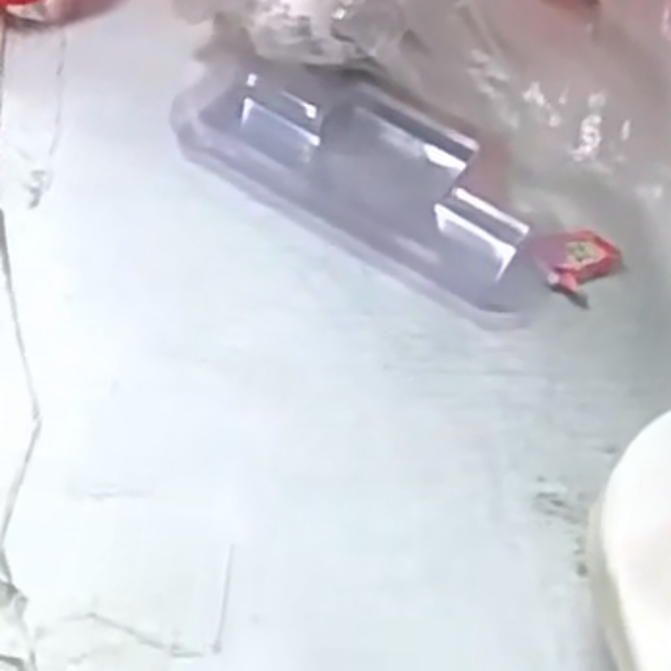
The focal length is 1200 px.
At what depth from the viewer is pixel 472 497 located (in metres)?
0.35

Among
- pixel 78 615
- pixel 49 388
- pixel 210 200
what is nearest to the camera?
pixel 78 615

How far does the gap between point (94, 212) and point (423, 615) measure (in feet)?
0.57

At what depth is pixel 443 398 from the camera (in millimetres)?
371

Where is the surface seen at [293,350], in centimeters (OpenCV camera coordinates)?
(-1.3, 0.5, 37.7)

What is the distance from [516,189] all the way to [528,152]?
0.01 meters

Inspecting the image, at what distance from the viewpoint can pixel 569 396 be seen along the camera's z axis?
1.233 ft

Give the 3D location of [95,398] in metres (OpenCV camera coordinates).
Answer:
(-0.071, 0.019, 0.354)

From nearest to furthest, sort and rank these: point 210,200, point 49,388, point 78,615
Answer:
point 78,615, point 49,388, point 210,200

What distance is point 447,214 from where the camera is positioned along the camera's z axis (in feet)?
1.35

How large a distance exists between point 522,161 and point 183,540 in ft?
0.63

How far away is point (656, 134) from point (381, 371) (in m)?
0.12

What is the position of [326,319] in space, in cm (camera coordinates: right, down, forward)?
(-0.3, -0.5, 38.6)

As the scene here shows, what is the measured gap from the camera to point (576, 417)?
0.37 metres

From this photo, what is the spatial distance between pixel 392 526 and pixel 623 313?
0.12 meters

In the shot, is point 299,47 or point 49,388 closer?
point 49,388

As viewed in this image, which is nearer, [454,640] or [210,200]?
[454,640]

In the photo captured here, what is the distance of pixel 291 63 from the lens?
1.420 feet

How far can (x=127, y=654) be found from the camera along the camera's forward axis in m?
0.31

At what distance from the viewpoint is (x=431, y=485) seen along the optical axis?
1.150 ft

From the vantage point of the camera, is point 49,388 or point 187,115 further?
point 187,115

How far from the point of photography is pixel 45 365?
1.171 ft

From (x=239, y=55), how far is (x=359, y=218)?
0.09 meters
